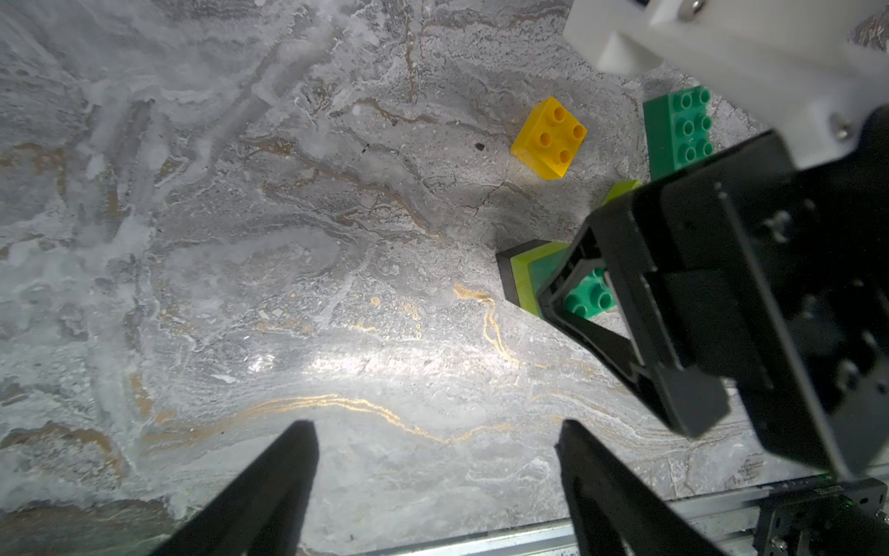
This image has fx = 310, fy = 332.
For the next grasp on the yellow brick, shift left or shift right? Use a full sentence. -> Compared with the jaws, the yellow brick is off to the right.
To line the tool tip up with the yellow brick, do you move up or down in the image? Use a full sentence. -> Judging by the wrist camera, the tool tip reaches alignment with the yellow brick by moving up.
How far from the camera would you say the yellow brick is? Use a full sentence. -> The distance from the camera to the yellow brick is 180 millimetres.
